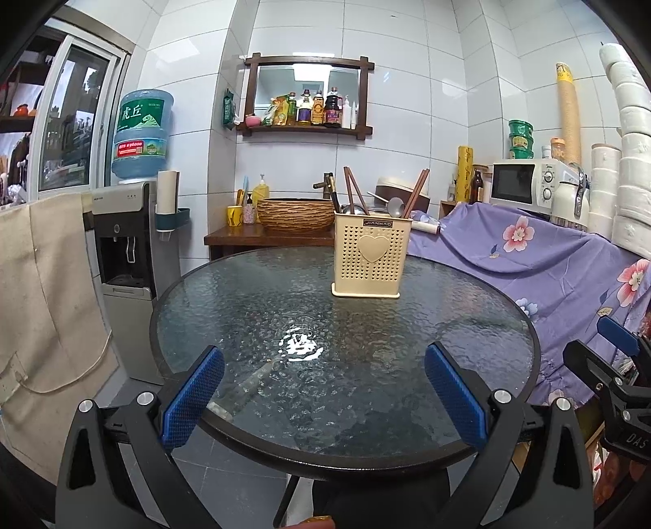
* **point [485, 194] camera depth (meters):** 1.113
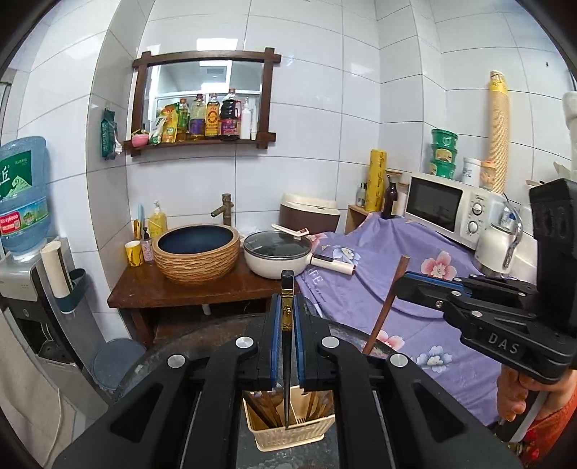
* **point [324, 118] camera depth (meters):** 1.106
